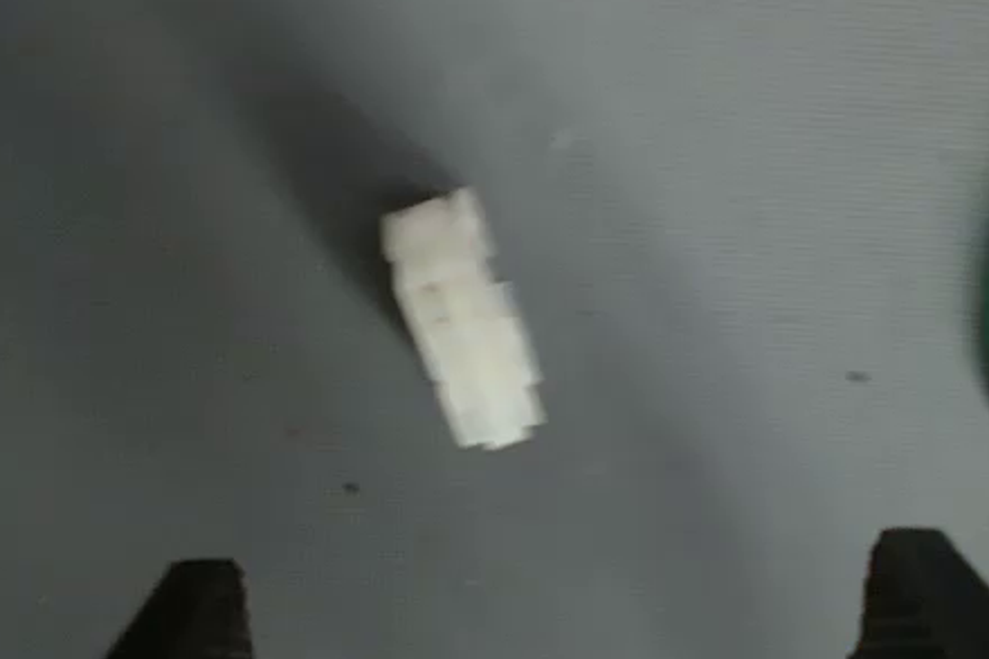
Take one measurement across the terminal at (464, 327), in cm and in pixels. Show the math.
Physical size ≈ 3.3 cm
Edges: (418, 200), (508, 447)
Apparent size = sqrt((508 - 418)^2 + (447 - 200)^2) = 263 px
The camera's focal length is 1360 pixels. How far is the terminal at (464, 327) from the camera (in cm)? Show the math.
Distance from the camera = focal length * physical size / apparent size = 1360 * 3.3 / 263 = 17.1 cm
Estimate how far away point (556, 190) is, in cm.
18.1
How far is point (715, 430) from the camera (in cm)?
19.5
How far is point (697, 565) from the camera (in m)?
0.202
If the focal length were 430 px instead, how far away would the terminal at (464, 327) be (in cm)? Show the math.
Distance from the camera = focal length * physical size / apparent size = 430 * 3.3 / 263 = 5.4 cm
